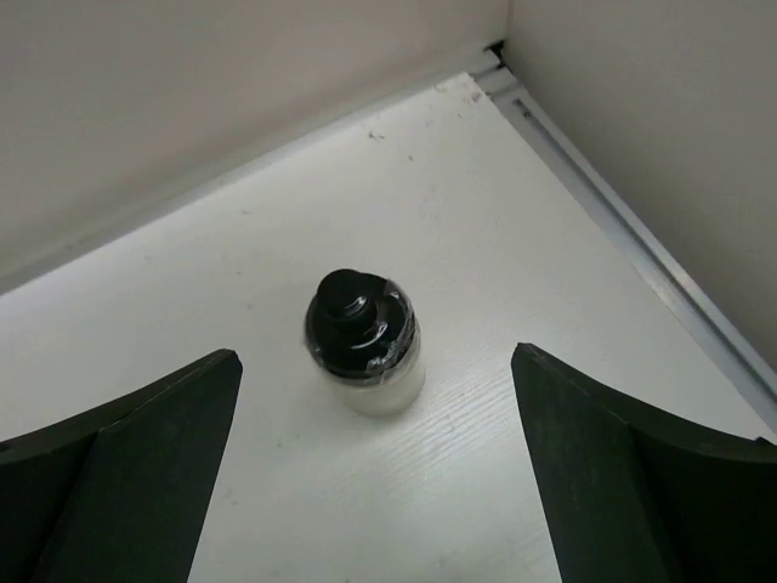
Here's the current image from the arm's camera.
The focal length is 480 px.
Does the direction the gripper faces take it within 3.2 cm of the bottle? (Y/N)
Answer:
N
What is the projected distance from the fingertips to the bottle along the approach direction? [centimeters]
Answer:
The approach-axis offset between the TCP and the bottle is 5.4 cm.
